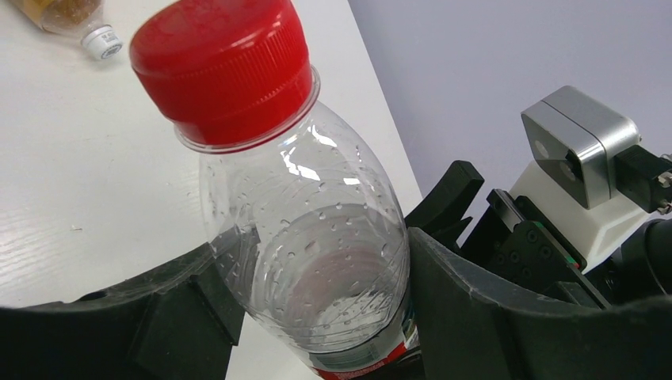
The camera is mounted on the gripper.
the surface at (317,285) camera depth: 11 centimeters
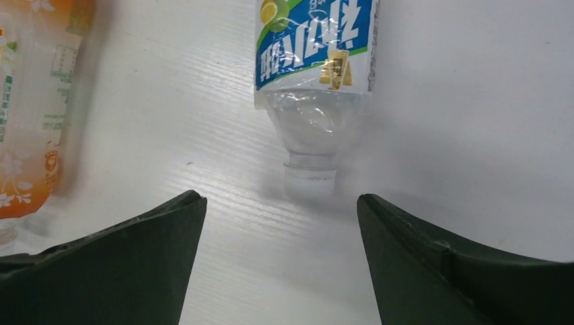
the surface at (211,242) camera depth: 23 centimeters
